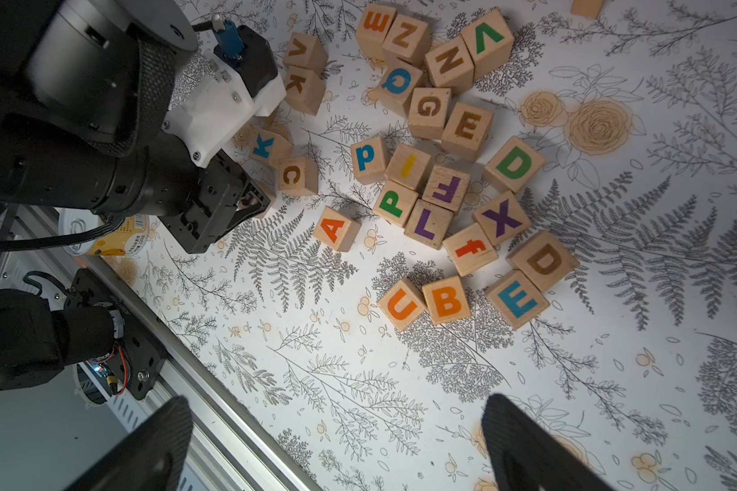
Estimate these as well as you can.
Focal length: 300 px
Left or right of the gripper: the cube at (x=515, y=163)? right
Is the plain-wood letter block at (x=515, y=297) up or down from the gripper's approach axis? down
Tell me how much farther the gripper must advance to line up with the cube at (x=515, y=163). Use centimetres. around 15.8 cm
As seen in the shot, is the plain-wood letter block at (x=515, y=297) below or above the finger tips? above
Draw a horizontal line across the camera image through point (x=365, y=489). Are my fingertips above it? yes
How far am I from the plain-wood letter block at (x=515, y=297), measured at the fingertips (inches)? around 6.9 in
